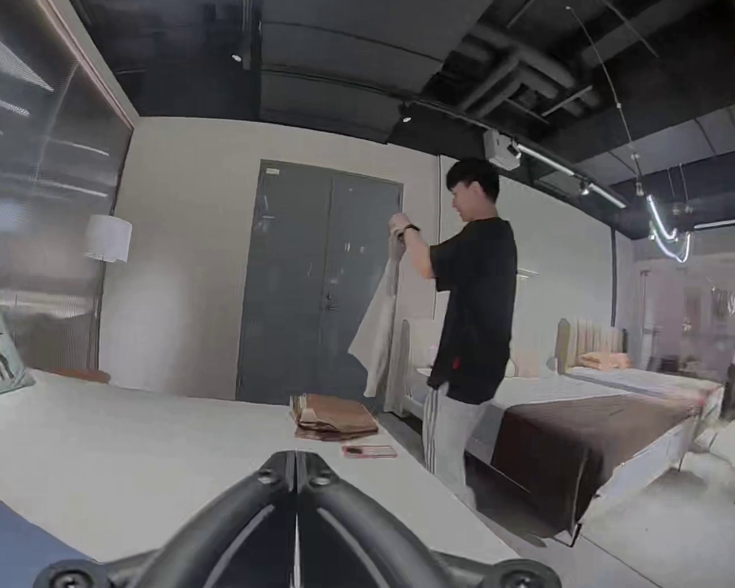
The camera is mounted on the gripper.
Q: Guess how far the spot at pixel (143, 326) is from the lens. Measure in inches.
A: 93.2
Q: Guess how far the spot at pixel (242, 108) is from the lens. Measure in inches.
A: 109.5
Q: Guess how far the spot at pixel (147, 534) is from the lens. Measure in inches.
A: 13.5
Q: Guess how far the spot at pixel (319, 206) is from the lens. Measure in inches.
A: 118.2
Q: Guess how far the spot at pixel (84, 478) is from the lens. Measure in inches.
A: 16.1
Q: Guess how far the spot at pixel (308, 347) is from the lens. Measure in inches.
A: 114.5
